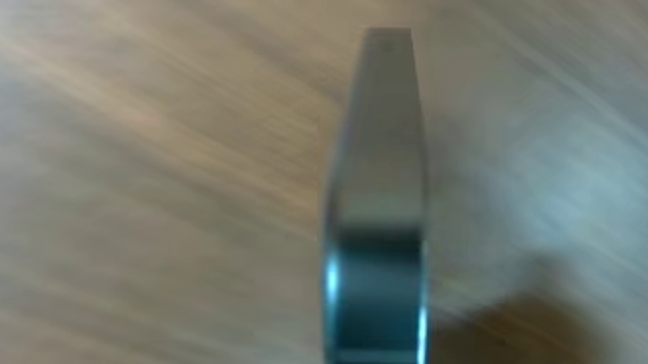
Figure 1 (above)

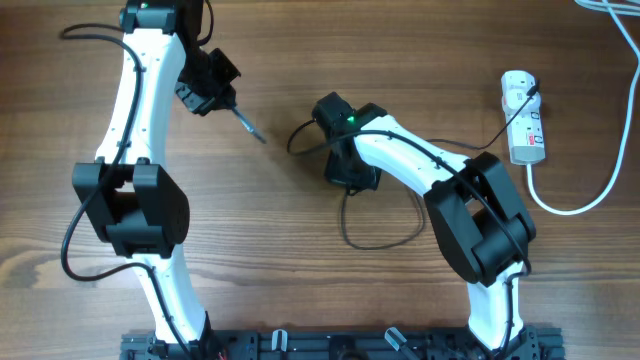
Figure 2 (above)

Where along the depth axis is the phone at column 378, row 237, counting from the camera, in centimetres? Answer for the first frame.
Approximately 5.6 centimeters
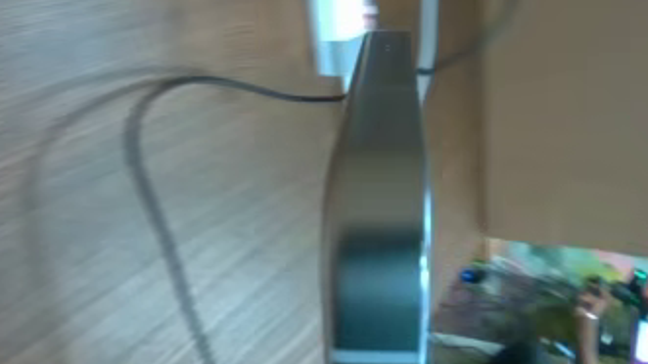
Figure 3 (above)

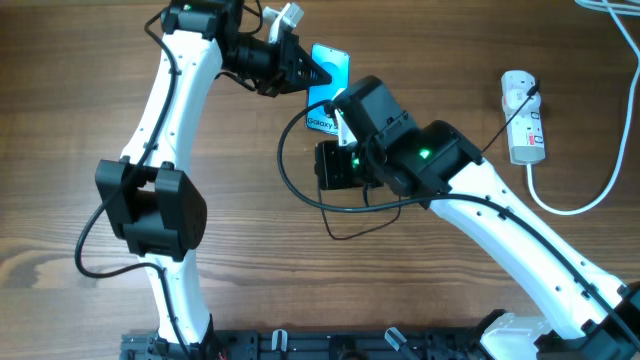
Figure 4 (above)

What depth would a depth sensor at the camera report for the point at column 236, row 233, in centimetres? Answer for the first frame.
Approximately 24.6 centimeters
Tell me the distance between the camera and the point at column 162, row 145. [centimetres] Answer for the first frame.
Approximately 22.6 centimeters
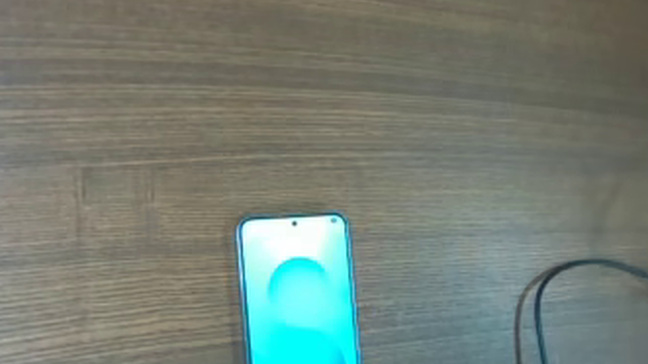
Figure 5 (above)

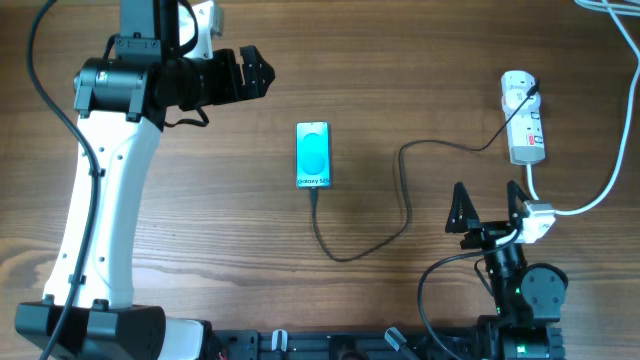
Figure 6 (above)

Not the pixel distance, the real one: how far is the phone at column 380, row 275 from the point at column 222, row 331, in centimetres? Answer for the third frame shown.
Approximately 41.7 centimeters
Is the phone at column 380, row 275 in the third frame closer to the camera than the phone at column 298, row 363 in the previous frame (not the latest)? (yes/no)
Yes
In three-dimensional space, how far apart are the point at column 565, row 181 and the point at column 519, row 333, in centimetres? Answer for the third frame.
Approximately 200.9 centimeters
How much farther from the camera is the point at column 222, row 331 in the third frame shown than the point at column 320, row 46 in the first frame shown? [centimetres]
23.6 centimeters
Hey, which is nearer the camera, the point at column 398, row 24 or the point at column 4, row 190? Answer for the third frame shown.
The point at column 4, row 190
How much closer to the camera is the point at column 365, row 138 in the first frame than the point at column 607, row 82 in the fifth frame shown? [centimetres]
46.0 centimeters
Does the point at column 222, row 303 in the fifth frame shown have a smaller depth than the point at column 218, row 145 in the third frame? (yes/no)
Yes
